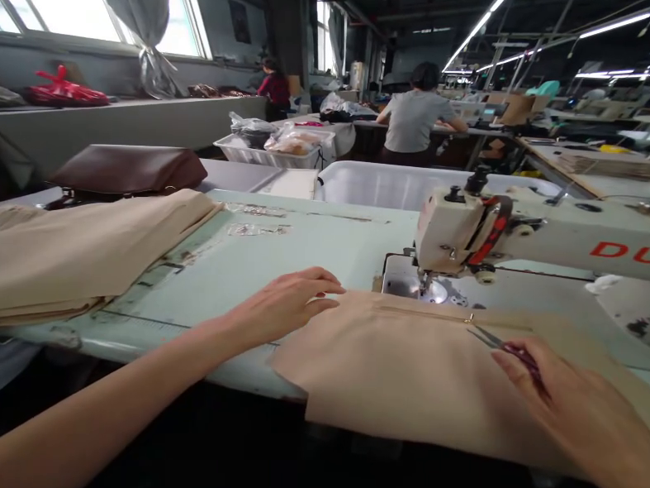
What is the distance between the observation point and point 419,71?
135.0 cm

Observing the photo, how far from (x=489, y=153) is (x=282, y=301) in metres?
3.948

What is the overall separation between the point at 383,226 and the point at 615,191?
39.62 inches

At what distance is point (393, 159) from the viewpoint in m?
1.720

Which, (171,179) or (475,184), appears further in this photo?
(171,179)

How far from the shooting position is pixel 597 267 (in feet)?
0.789

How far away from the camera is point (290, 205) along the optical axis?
0.650m

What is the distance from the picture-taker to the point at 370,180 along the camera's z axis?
1268 mm

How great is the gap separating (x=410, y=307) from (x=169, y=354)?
0.286 m

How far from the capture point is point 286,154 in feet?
4.502

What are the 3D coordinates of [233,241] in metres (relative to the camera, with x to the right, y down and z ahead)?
(-0.178, -0.009, 0.515)

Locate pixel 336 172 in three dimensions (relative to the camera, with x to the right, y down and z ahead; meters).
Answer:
(0.056, -0.452, 1.179)

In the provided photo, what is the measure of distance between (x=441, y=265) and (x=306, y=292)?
0.170 m

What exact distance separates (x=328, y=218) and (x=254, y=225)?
0.547 ft

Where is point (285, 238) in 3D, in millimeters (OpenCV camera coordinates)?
(-78, -16, 524)

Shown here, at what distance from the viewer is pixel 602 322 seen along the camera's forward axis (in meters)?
0.352

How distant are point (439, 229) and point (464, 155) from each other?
241.9 cm

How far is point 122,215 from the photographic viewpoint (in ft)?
1.671

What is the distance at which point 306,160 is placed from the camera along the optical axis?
1443 millimetres
